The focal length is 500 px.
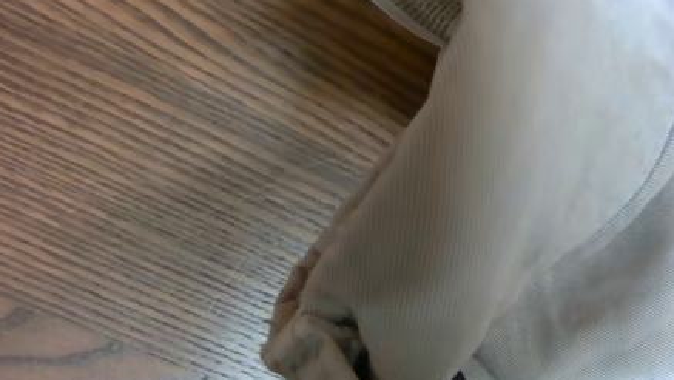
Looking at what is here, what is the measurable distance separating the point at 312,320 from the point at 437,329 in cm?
2.0

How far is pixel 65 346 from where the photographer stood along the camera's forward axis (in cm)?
17.8

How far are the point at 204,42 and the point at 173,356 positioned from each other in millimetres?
105

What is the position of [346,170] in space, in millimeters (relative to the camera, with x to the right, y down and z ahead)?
(3, -6, 160)

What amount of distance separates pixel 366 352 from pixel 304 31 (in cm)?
10.2

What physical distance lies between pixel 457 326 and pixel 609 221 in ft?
0.32

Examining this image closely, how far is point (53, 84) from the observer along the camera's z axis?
15.6 centimetres

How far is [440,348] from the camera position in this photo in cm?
7.9

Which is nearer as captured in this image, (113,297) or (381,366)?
(381,366)

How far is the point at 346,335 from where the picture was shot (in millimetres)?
86

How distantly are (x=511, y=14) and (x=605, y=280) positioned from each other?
0.296 ft

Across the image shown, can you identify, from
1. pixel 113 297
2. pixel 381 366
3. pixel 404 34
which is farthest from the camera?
pixel 113 297

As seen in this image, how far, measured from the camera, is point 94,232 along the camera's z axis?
0.17m

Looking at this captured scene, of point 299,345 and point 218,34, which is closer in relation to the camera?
point 299,345

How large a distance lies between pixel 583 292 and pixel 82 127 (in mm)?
166

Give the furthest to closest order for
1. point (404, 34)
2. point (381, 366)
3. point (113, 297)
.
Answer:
1. point (113, 297)
2. point (404, 34)
3. point (381, 366)

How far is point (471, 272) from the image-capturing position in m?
0.08

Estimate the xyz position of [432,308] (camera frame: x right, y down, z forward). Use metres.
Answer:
(0.016, 0.019, 0.081)

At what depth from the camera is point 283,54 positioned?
0.15 m

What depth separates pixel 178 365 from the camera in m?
0.18

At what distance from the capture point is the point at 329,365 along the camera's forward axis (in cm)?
7.6

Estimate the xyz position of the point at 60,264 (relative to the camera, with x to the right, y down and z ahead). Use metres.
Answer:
(-0.089, 0.024, 0.171)

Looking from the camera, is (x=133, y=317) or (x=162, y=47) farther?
(x=133, y=317)
